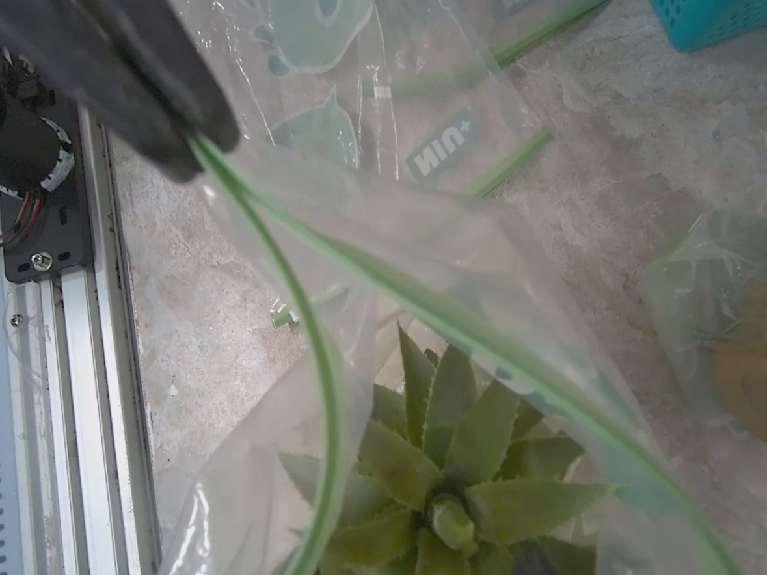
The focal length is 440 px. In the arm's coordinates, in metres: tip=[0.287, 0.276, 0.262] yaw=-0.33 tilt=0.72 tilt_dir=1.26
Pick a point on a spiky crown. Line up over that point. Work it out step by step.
Spiky crown: pixel (444, 494)
Going straight down, the gripper lands at: (418, 545)
Offset right in the image ≈ 0.007 m
Offset up in the image ≈ 0.012 m
Image right, in the arm's axes = (cos(yaw), sin(yaw)) = (cos(-0.33), sin(-0.33)) = (0.946, -0.324)
Image up, in the arm's axes = (-sin(yaw), cos(yaw)) = (0.324, 0.946)
Move = offset right × image right + offset up × image up = 0.007 × (0.946, -0.324) + 0.012 × (0.324, 0.946) = (0.011, 0.009) m
Goal = tip + move = (0.287, 0.276) + (0.011, 0.009) = (0.298, 0.285) m
Distance to move = √(0.011² + 0.009²) = 0.014 m
Lined up before moving (within 0.02 m)? 0.014 < 0.02, so yes
